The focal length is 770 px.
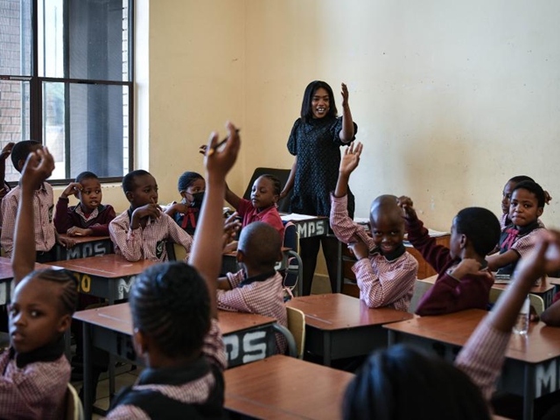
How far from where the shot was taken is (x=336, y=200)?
4.06m

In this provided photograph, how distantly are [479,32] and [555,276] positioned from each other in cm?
236

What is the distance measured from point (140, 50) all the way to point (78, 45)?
588 millimetres

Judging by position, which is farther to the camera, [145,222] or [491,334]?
[145,222]

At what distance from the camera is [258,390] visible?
212 cm

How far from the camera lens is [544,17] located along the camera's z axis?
5.41m

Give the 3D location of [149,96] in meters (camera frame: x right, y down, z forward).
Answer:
(-1.17, -1.02, 6.91)

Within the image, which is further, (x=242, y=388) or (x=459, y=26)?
(x=459, y=26)

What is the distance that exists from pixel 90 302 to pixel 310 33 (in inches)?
141

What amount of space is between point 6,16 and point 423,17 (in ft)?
10.8

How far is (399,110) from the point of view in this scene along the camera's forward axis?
20.7ft

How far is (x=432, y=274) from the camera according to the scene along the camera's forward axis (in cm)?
577

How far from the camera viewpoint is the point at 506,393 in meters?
2.75

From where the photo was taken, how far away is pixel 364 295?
3362 millimetres

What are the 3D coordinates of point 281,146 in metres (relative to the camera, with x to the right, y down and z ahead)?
(0.01, -0.60, 7.29)

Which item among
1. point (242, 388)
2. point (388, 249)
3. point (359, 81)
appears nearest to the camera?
point (242, 388)

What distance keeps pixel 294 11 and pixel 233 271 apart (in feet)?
11.5

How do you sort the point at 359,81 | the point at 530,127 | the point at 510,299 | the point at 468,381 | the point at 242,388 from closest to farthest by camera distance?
the point at 468,381
the point at 510,299
the point at 242,388
the point at 530,127
the point at 359,81

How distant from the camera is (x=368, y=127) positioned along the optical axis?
6541mm

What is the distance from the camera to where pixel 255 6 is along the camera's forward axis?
7.46m

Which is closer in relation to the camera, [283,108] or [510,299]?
[510,299]

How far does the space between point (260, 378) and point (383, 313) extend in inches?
42.5

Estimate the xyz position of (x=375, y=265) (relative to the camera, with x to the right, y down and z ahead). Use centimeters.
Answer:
(43, 25, 345)
